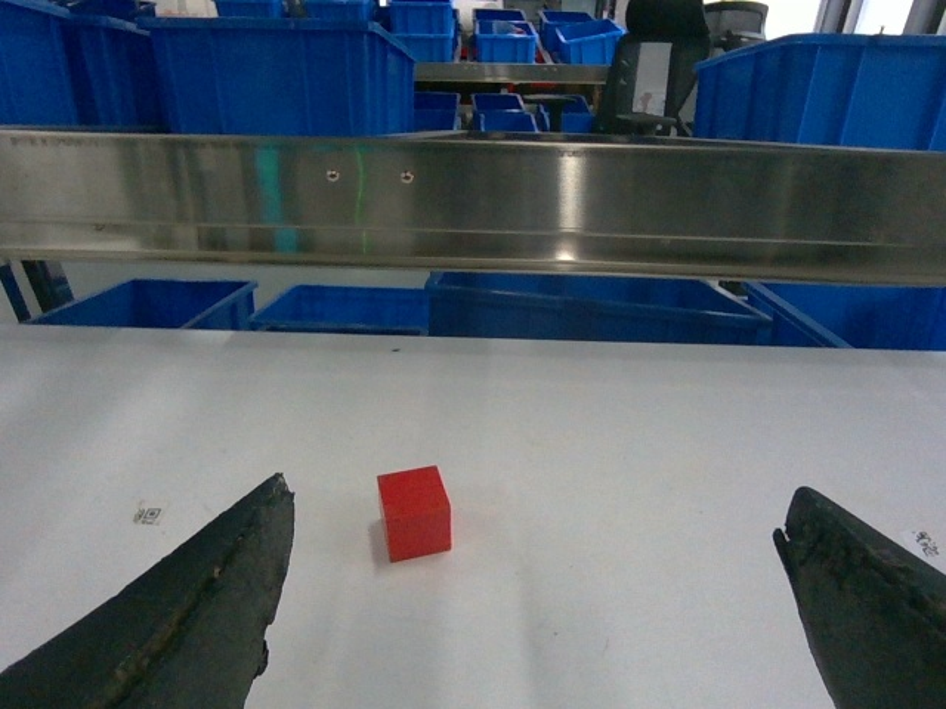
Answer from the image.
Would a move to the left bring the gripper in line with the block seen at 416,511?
yes
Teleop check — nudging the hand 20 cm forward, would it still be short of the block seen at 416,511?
no
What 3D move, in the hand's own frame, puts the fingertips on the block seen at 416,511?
5.0 cm left, 15.5 cm down and 15.9 cm forward
